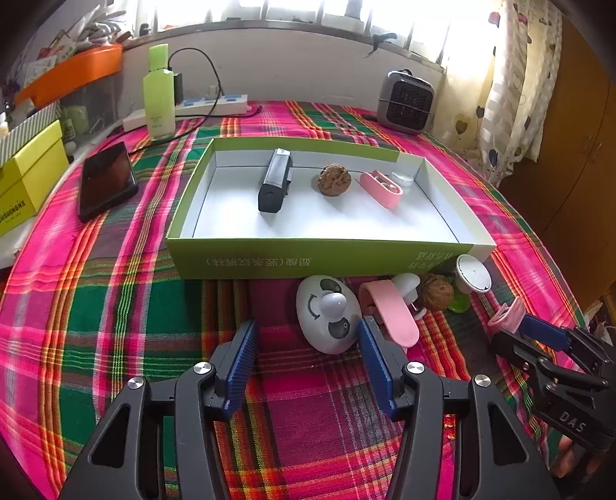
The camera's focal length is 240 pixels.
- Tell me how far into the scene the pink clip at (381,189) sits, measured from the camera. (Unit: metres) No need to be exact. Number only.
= 0.21
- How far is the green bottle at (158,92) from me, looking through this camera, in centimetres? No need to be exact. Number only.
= 22
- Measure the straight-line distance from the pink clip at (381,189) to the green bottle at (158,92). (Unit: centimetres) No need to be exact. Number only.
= 33
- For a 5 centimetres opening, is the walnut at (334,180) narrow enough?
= Yep
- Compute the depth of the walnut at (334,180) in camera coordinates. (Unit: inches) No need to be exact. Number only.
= 8
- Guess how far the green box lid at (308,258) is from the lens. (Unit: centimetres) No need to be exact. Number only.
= 13
